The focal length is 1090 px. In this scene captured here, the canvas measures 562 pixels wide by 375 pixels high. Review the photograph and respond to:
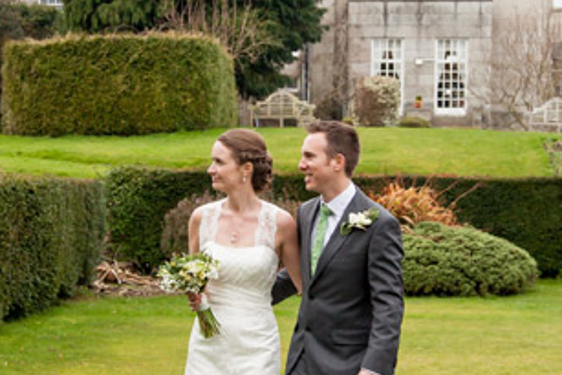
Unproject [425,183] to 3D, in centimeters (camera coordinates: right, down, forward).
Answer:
(286, -7, 2167)

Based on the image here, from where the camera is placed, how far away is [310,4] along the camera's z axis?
131 feet

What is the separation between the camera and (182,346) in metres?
12.6

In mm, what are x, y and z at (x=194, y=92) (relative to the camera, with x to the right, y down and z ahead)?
(-2514, -2774, 32093)

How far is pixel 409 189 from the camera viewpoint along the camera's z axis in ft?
67.4

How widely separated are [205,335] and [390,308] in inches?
36.6

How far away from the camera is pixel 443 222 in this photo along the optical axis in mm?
20562

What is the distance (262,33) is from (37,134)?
29.2ft

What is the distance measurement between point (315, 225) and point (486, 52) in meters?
38.2

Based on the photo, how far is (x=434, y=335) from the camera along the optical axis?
13.7 meters

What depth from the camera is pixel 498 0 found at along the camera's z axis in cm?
4337

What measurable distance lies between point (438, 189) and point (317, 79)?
74.6 feet

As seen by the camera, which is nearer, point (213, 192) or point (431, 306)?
point (431, 306)

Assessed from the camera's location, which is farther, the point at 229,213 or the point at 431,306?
the point at 431,306

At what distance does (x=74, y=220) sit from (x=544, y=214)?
9527mm

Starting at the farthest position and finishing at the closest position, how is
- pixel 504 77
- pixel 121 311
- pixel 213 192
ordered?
pixel 504 77
pixel 213 192
pixel 121 311

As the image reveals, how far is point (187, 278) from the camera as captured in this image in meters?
5.02

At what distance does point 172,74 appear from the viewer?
105 ft

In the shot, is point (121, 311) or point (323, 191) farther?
point (121, 311)

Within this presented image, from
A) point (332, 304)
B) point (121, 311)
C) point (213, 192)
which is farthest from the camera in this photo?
point (213, 192)

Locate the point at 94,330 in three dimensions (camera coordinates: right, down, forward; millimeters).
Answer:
(-2390, 1827, 13917)

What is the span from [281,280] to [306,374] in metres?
0.64

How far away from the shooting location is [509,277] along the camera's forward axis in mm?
18631
